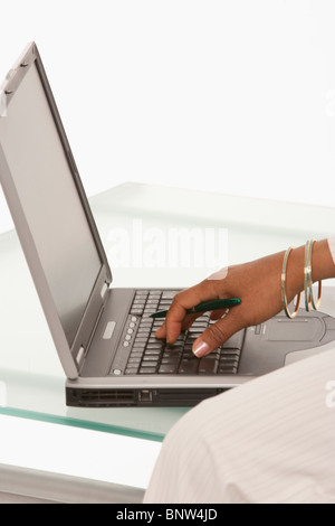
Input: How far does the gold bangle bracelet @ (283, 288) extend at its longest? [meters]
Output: 0.07 m.
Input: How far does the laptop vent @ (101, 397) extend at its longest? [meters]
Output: 0.06 m.
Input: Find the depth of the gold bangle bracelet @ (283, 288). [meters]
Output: 1.44 m.
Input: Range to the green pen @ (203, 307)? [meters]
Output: 1.44 m.
